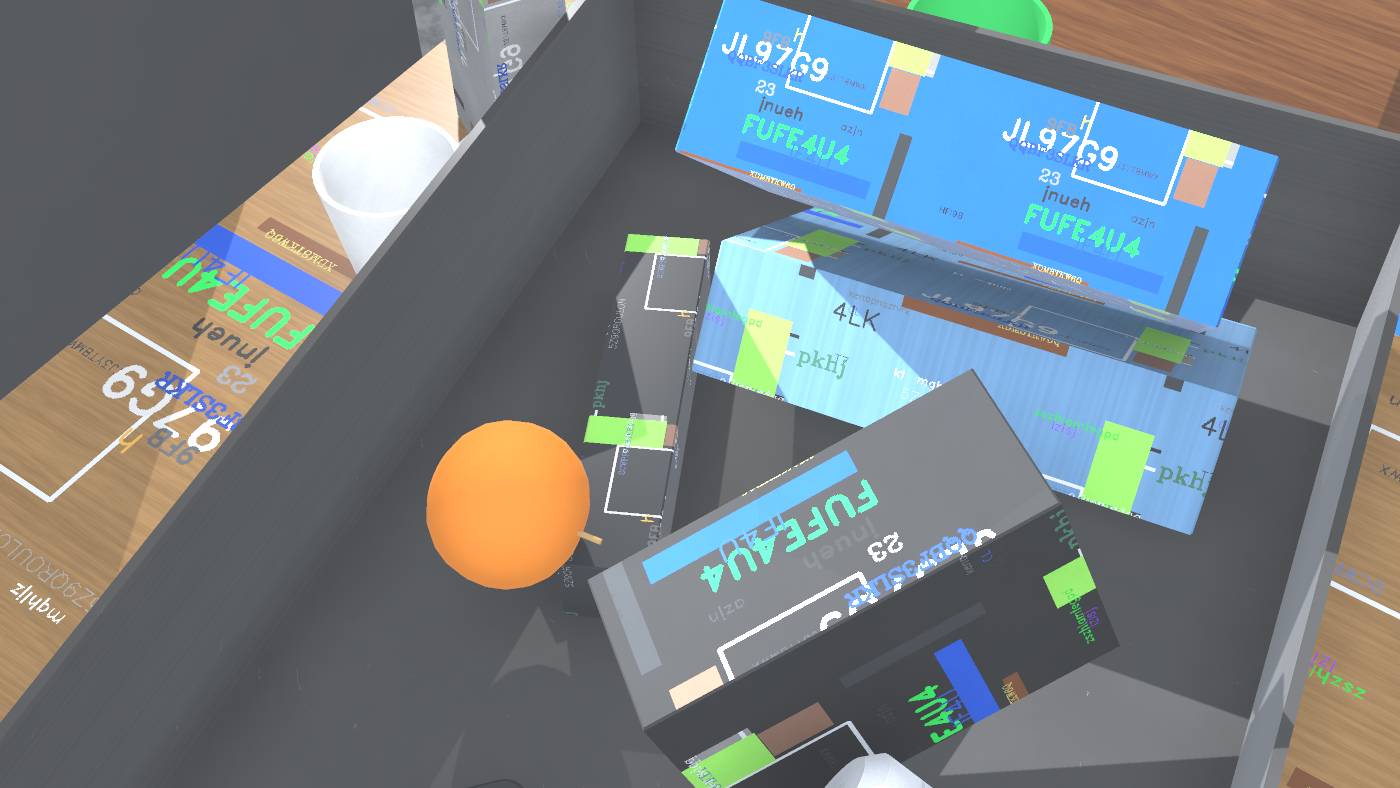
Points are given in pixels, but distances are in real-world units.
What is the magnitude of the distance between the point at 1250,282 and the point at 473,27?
0.405m

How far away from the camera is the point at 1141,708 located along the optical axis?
70.7 cm

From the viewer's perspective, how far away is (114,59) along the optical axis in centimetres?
105.9

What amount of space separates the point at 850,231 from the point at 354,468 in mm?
247

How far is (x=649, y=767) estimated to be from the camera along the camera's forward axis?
2.276 feet

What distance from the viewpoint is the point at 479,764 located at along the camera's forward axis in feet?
2.283

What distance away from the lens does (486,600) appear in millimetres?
747

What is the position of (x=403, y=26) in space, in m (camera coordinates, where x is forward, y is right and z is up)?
(1.284, -0.223, 0.276)

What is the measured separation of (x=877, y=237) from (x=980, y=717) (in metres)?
0.245

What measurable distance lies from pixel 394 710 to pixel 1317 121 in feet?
1.576

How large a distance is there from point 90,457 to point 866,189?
0.413 metres

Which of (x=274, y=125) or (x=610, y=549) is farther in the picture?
(x=274, y=125)

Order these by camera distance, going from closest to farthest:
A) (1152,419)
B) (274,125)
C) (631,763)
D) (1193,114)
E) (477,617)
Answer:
(1152,419) < (631,763) < (477,617) < (1193,114) < (274,125)

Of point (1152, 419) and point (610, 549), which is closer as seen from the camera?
point (1152, 419)

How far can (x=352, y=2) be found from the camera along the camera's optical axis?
4.014 ft

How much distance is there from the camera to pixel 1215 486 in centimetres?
77.9

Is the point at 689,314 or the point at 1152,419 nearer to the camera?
the point at 1152,419

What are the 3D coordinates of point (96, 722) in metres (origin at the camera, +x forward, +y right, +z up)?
(0.627, -0.222, -0.121)

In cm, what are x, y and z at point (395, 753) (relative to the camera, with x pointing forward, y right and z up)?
(70.0, -12.5, -14.7)

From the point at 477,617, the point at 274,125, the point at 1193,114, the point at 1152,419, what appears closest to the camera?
the point at 1152,419

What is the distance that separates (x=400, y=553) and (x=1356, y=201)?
466 mm

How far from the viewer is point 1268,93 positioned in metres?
1.188

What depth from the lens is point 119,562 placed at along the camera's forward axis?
2.517 ft
